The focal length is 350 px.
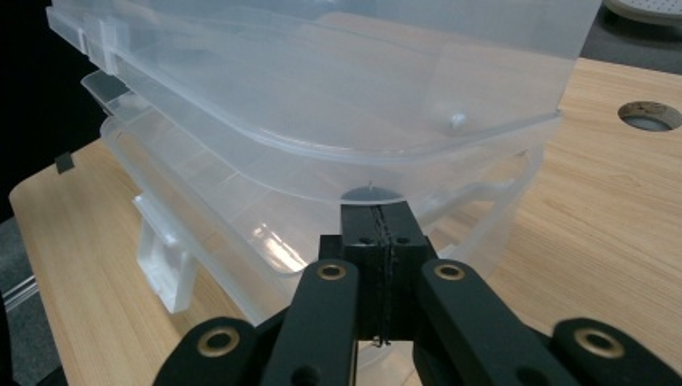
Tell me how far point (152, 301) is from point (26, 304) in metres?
1.157

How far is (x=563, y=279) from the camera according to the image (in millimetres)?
245

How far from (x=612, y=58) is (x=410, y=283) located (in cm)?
176.7

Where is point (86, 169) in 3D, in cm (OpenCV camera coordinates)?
(-33.0, -3.0, 45.1)

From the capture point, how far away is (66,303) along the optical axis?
308 mm

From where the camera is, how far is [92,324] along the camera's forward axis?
0.288 metres

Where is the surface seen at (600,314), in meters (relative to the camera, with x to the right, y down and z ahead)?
(0.169, 0.079, 0.225)

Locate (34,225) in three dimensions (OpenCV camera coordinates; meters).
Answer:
(-0.342, 0.037, 0.389)

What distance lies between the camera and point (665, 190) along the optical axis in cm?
27.7

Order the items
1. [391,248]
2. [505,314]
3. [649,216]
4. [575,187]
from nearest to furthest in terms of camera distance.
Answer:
[505,314] < [391,248] < [649,216] < [575,187]

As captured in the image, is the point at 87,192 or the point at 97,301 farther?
the point at 87,192

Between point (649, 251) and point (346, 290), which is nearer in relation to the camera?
point (346, 290)

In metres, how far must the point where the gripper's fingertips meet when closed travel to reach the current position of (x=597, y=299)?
0.211

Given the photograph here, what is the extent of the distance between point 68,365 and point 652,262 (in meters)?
0.433

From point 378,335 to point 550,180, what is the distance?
0.285 metres

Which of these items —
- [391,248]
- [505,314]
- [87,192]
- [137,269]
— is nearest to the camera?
[505,314]

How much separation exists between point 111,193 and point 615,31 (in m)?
1.951

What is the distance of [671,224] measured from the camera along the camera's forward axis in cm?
25.7

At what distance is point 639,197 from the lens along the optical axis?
278mm

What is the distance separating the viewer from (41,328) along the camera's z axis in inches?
40.42

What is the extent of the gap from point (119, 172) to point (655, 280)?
1.753 feet

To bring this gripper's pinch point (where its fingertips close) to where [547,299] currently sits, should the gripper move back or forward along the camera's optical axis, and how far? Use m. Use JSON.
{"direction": "forward", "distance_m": 0.125}

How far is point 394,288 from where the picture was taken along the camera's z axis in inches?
3.26

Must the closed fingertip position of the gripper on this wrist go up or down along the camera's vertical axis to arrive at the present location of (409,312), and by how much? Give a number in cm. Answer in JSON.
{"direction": "down", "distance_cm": 2.2}

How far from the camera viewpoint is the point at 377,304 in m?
0.084

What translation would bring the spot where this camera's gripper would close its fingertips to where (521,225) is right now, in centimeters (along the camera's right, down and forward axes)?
(13.8, 2.0, 16.8)

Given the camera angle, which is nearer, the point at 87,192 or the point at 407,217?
the point at 407,217
